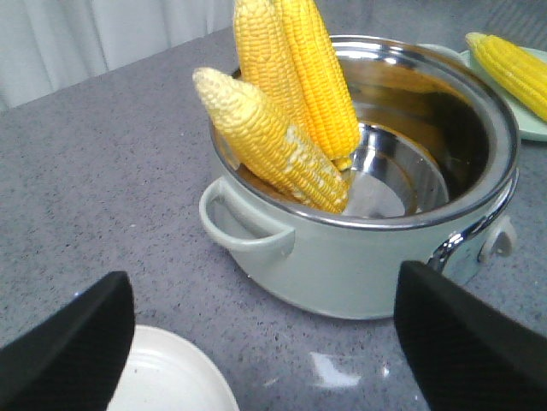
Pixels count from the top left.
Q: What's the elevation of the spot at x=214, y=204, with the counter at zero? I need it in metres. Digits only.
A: 0.105
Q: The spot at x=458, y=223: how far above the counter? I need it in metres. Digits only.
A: 0.125
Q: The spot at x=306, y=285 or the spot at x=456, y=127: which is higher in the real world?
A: spot at x=456, y=127
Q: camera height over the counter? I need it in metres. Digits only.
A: 0.335
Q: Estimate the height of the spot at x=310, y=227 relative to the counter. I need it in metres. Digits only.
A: 0.125
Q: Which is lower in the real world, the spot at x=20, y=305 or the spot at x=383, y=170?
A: spot at x=20, y=305
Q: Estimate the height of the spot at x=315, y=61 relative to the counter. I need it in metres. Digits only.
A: 0.149
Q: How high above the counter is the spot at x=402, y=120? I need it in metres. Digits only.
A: 0.081
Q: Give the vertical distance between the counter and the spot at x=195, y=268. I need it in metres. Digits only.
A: 0.000
